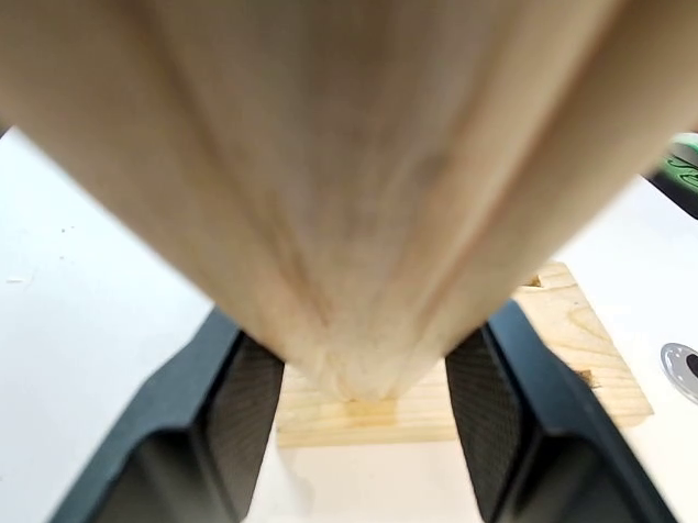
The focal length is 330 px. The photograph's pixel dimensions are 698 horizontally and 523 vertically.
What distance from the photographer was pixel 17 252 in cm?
23.1

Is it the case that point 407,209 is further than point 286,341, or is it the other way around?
point 286,341

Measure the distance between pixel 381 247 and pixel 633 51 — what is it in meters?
0.036

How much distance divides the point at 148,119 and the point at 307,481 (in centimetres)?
15.1

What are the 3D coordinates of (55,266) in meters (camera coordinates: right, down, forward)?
(-0.194, 0.004, 0.225)

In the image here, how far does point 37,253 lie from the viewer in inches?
9.10

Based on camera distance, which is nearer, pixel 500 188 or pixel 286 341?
pixel 500 188

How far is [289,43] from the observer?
0.112 feet

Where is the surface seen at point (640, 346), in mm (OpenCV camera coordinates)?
(196, 57, 218)

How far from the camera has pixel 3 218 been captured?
251mm

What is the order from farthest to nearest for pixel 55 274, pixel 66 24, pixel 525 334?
1. pixel 55 274
2. pixel 525 334
3. pixel 66 24

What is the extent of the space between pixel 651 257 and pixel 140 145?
37.2 cm

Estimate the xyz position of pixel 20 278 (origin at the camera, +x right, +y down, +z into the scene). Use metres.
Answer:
(-0.210, 0.011, 0.216)

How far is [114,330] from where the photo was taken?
0.197 metres

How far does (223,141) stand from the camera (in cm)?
4.1

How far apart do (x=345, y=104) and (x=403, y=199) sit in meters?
0.014

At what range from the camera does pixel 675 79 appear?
35 millimetres

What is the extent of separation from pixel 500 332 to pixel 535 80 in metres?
0.045

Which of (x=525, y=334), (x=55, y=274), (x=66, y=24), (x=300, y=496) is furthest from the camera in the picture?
(x=55, y=274)

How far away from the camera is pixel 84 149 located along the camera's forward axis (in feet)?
0.135

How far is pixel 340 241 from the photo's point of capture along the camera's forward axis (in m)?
0.052
